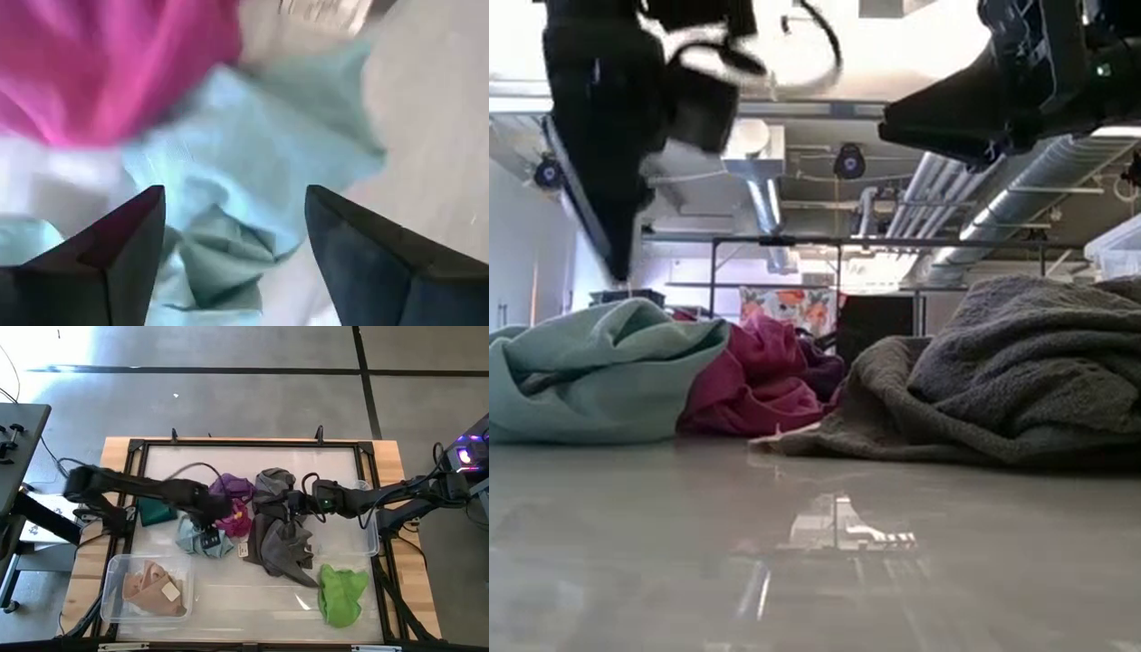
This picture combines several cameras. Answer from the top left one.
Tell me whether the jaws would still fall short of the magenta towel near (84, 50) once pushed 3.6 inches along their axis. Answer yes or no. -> no
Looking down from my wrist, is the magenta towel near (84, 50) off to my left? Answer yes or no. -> yes
